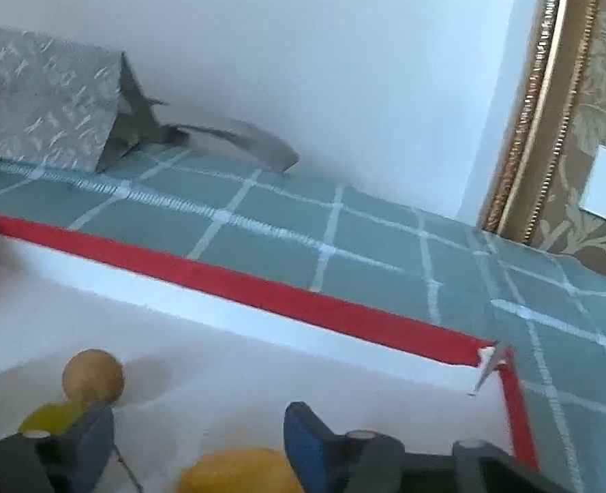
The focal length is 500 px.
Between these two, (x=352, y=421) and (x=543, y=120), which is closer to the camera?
(x=352, y=421)

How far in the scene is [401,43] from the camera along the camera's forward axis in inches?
26.24

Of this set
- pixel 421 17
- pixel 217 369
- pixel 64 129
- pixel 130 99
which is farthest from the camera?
pixel 421 17

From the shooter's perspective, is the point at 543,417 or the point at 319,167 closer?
the point at 543,417

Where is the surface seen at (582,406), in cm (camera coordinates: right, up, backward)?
(20.6, -10.6, -31.2)

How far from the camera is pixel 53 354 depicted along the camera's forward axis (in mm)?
227

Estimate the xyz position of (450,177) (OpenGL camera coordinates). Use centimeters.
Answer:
(22.1, 10.3, -73.1)

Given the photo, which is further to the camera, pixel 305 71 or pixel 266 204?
pixel 305 71

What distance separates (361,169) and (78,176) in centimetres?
42.8

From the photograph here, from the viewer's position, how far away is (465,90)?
0.680 metres

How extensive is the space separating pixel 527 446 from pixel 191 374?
170 millimetres

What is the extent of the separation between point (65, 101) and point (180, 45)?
31.5 centimetres

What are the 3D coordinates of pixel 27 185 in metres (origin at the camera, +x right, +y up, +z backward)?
(-0.238, 0.058, -0.397)

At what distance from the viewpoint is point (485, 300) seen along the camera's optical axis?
41.6 cm

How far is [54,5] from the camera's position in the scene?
0.676 m

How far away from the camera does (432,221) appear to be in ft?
1.825

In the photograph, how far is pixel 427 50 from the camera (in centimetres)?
66.5

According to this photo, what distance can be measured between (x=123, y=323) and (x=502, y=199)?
517 millimetres

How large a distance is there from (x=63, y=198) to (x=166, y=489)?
29.1cm

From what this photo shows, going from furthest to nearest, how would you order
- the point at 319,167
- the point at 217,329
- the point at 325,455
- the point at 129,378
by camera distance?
the point at 319,167
the point at 217,329
the point at 129,378
the point at 325,455

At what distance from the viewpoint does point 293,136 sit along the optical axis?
28.87 inches

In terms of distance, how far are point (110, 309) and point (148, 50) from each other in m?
0.554

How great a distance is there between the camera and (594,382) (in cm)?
34.5
